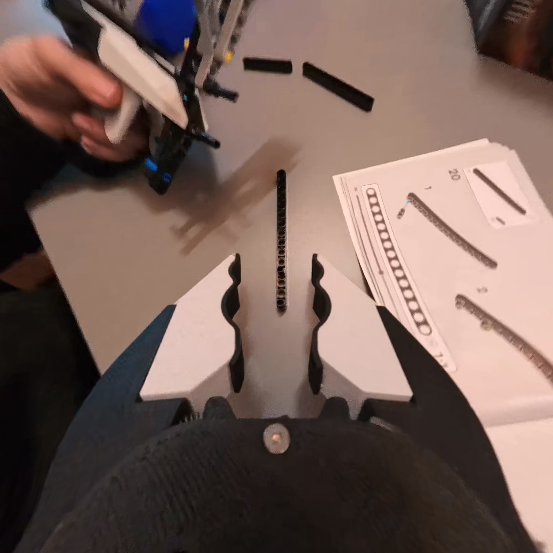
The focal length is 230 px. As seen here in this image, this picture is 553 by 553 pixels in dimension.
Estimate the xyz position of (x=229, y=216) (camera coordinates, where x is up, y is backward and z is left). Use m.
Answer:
(0.052, -0.201, 0.041)

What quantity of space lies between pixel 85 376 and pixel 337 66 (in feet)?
1.193

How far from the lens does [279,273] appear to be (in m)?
0.176

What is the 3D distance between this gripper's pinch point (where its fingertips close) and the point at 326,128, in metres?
0.145

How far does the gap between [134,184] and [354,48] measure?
0.262m

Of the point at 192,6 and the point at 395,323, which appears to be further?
the point at 192,6

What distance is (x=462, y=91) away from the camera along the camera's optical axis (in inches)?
8.06

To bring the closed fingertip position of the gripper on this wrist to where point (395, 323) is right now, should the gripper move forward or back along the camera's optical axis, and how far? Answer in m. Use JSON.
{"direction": "back", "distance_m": 0.069}

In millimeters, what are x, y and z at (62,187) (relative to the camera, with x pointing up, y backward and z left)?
(90, -236, 218)

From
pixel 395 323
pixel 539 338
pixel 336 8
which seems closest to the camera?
pixel 395 323

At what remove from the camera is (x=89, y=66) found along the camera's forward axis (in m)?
0.147

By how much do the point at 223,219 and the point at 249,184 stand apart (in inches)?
1.55

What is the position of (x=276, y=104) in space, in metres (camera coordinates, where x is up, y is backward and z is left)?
(0.171, -0.231, 0.000)

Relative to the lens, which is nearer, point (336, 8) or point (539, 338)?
point (539, 338)

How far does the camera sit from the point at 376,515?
0.131 feet

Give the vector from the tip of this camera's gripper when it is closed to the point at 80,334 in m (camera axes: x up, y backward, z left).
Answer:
(-0.064, -0.045, 0.167)

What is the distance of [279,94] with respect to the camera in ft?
0.771

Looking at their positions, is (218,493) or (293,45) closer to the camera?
(218,493)

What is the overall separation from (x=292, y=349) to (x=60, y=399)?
0.174 meters

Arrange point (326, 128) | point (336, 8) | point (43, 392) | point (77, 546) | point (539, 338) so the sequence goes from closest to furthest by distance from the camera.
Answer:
point (77, 546)
point (539, 338)
point (43, 392)
point (326, 128)
point (336, 8)

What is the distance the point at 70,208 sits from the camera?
0.744ft

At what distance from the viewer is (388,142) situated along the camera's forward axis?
0.200 metres

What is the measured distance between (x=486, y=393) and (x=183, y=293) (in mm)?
200

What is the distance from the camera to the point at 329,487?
0.043 m

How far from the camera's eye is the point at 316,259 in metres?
0.124

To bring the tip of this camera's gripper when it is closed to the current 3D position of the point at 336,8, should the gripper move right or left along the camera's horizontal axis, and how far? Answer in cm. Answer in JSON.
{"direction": "right", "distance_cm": 6.8}

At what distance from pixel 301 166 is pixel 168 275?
0.148 meters
